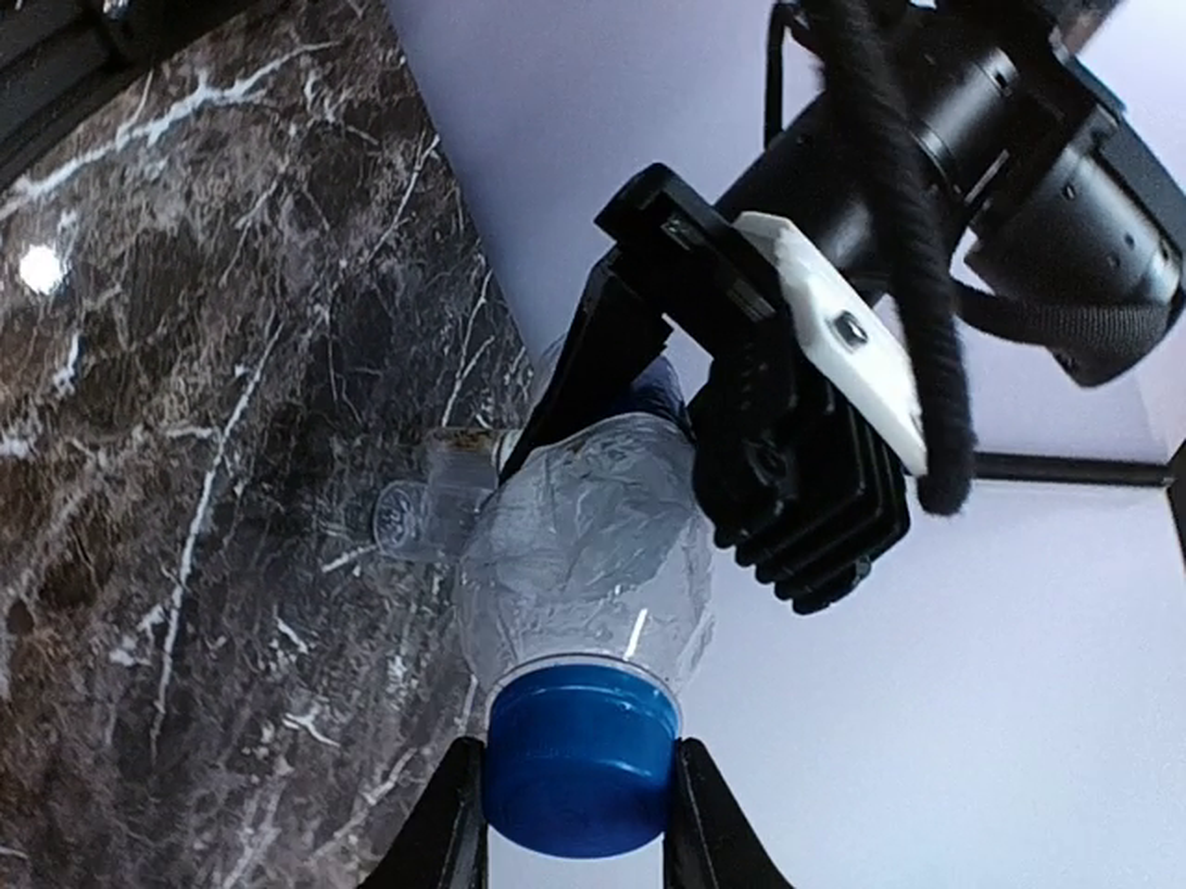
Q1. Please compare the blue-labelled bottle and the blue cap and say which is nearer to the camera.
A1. blue cap

